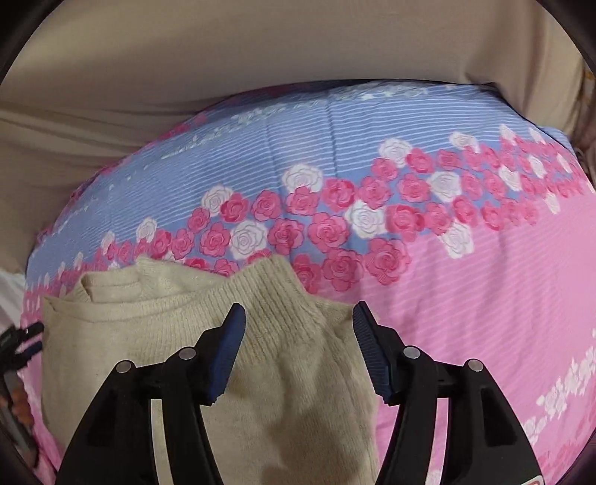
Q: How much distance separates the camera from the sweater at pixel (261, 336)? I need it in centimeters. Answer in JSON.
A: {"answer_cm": 14.9}
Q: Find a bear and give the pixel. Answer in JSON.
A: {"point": null}
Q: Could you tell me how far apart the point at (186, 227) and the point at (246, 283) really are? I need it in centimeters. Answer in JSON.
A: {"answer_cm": 11.1}
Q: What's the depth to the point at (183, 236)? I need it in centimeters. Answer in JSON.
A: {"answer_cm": 22.1}
